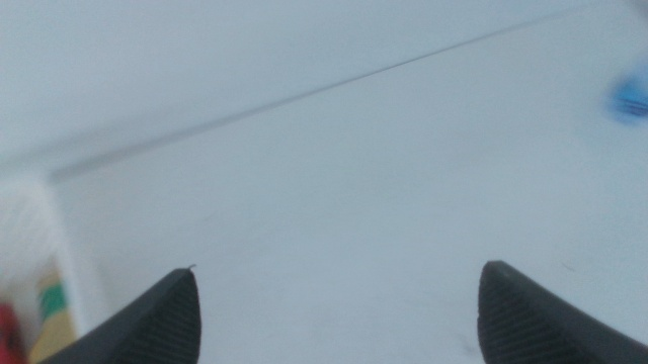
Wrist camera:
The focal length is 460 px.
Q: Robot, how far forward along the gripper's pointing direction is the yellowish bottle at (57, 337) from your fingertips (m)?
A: ~0.251 meters
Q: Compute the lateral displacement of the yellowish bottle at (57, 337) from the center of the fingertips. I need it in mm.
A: left: 254 millimeters
